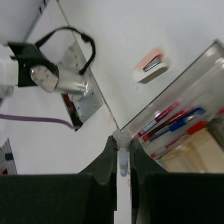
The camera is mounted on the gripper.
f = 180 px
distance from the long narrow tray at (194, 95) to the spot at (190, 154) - 0.097 m
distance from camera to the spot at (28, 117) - 0.647 m
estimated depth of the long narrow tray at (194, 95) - 0.289 m
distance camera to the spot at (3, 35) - 0.682 m
